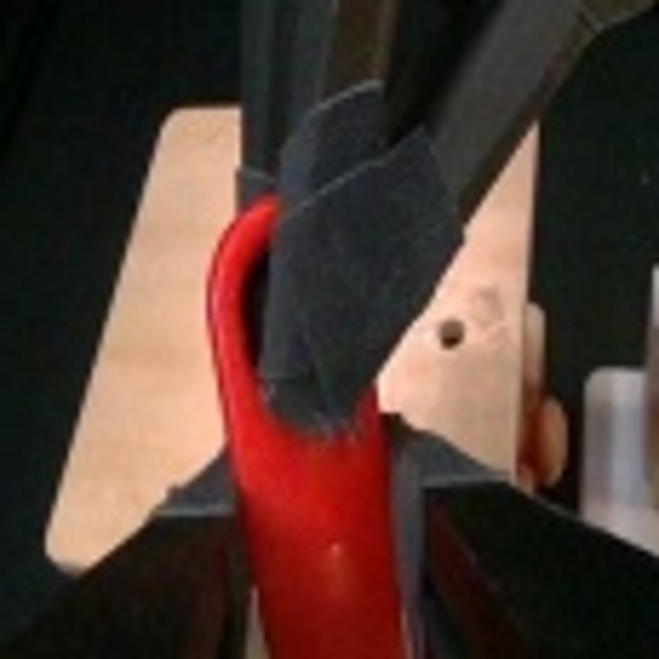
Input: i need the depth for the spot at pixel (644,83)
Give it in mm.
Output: 457 mm.
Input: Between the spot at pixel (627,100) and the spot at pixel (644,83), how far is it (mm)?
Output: 11 mm.
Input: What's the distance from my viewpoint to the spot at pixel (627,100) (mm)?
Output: 456 mm.
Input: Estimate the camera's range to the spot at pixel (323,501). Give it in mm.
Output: 125 mm.
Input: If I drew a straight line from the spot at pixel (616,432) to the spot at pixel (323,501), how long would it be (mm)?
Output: 280 mm.
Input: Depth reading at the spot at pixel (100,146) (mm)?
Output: 531 mm.
